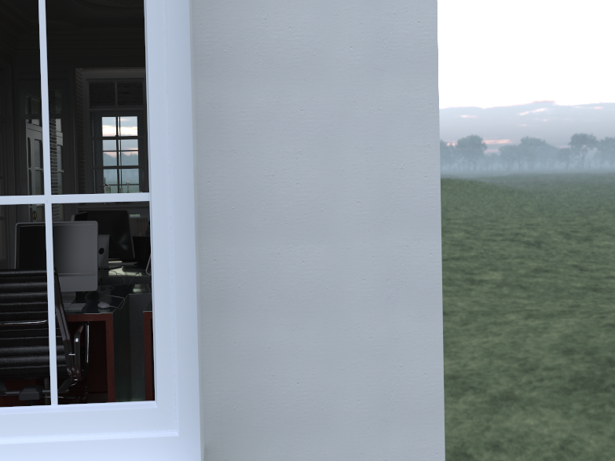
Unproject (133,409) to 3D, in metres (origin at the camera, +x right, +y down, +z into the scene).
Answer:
(-0.47, 0.48, 1.86)

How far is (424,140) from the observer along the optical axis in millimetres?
2022

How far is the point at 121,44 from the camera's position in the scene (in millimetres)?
7106

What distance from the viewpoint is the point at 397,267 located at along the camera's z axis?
80.3 inches

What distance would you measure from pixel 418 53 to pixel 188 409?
3.88ft

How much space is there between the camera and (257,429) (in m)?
2.03

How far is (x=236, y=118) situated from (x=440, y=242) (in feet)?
2.27

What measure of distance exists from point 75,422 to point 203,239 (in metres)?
0.60

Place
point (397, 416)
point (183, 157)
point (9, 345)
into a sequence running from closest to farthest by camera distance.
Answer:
point (183, 157)
point (397, 416)
point (9, 345)

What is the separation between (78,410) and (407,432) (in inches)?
36.9

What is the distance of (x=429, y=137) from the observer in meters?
2.02

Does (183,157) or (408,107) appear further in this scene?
(408,107)

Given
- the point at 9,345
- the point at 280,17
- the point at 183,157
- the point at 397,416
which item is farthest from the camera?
the point at 9,345

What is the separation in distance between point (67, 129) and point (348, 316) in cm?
592

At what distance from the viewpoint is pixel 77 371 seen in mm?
3587

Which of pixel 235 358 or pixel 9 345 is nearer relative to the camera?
pixel 235 358

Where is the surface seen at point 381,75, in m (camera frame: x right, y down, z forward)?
(0.21, -0.45, 1.99)

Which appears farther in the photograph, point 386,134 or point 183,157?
point 386,134

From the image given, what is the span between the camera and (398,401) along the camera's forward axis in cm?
207

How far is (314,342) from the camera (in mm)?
2027

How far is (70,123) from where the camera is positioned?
282 inches

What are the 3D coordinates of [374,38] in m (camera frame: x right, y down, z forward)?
(0.19, -0.55, 1.98)

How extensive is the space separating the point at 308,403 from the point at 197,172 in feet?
2.42
